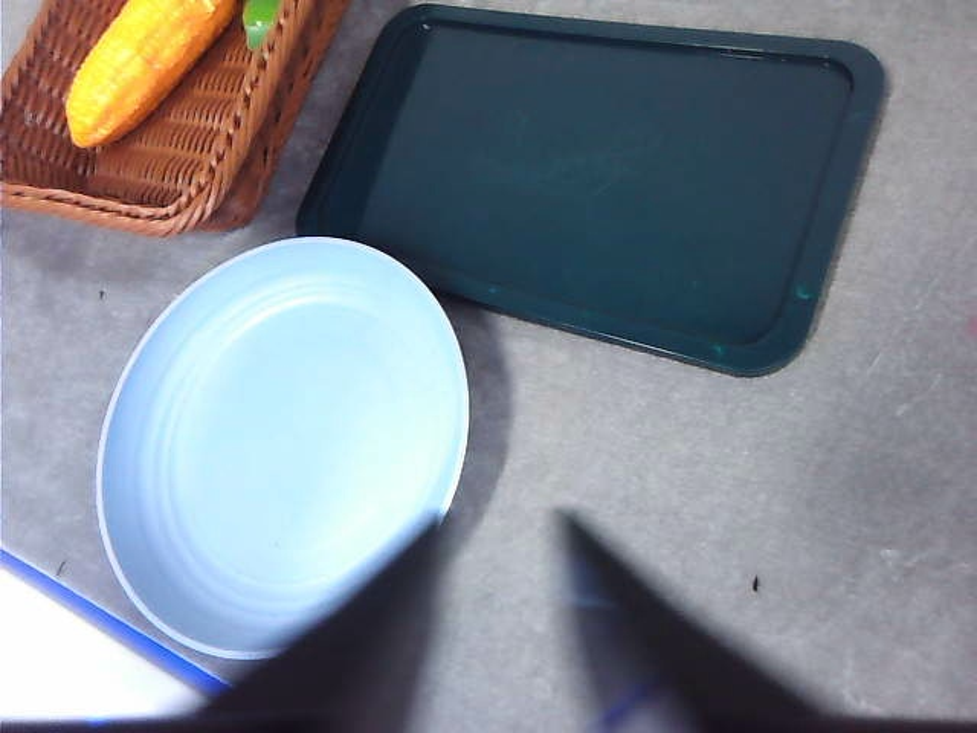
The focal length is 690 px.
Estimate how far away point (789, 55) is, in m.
0.317
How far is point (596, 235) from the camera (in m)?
0.322
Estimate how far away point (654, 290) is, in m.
0.306
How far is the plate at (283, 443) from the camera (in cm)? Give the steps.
True size ≈ 19.7 cm
Edges: (113, 570), (437, 301)
Apparent size = √((437 − 113)² + (570 − 301)²) = 421 px
Distance = focal length × true size / apparent size = 690 × 19.7 / 421 = 32.3 cm
